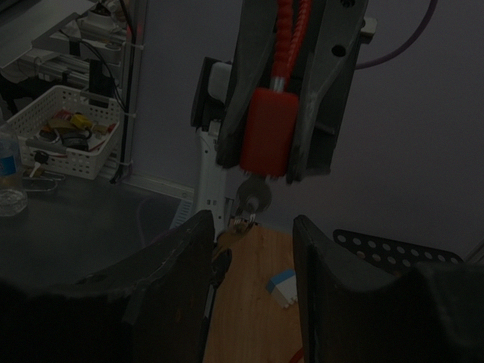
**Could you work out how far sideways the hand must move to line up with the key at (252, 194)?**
0.1 cm right

